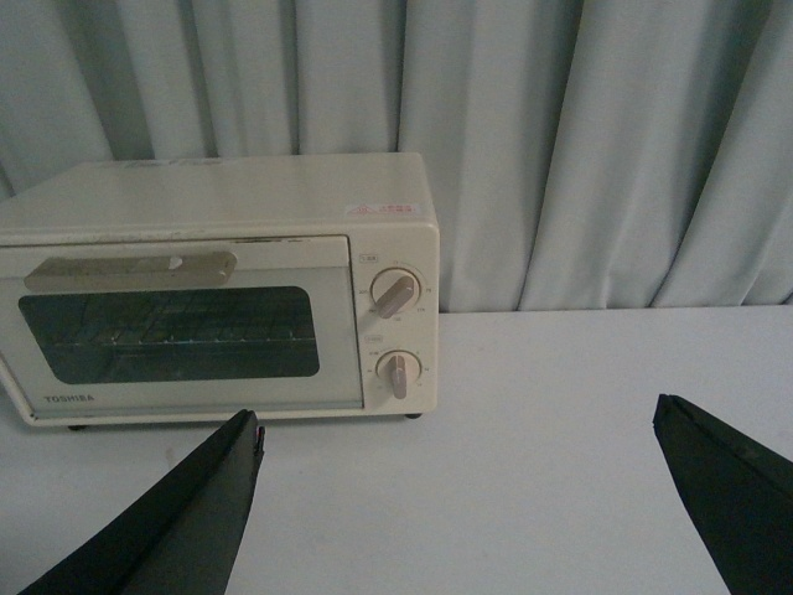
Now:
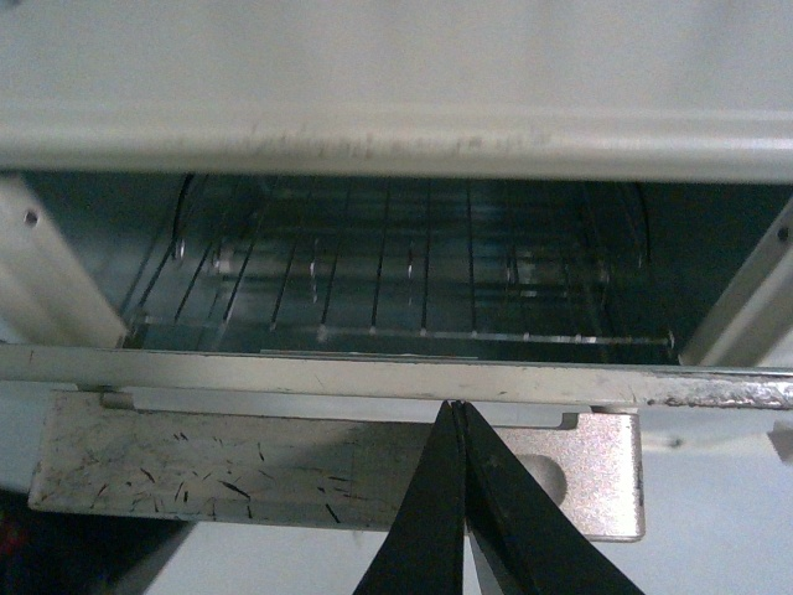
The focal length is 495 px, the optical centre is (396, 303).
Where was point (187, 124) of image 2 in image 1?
[76, 233]
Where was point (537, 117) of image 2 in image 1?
[203, 226]
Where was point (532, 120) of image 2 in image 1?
[201, 227]
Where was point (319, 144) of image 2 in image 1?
[122, 237]
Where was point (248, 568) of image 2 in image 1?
[101, 494]
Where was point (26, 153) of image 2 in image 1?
[11, 246]
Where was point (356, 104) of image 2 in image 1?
[141, 225]
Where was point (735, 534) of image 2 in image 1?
[402, 461]
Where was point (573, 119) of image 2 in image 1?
[216, 226]
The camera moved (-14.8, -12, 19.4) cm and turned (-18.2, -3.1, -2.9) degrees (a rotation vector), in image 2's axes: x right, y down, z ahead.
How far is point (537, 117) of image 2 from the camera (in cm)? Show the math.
In image 1: (203, 226)
Lens distortion: small
Corrected for the turn = (203, 226) rotated by (18.2, 3.1, 2.9) degrees = (223, 43)
Parallax in x = 223 - 537 = -314 px
Pixels from centre = 223 - 396 = -173 px
Depth = (focal length * move right - pixels from centre * move ahead) / parallax = (495 * (-14.8) - (-173) * 19.4) / (-314) = (-7326 - (-3356.2)) / (-314) = -3969.8 / (-314) = 12.6 cm
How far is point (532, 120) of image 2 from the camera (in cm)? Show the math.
In image 1: (201, 227)
Lens distortion: small
Corrected for the turn = (201, 227) rotated by (18.2, 3.1, 2.9) degrees = (221, 45)
Parallax in x = 221 - 532 = -311 px
Pixels from centre = 221 - 396 = -175 px
Depth = (focal length * move right - pixels from centre * move ahead) / parallax = (495 * (-14.8) - (-175) * 19.4) / (-311) = (-7326 - (-3395)) / (-311) = -3931 / (-311) = 12.6 cm
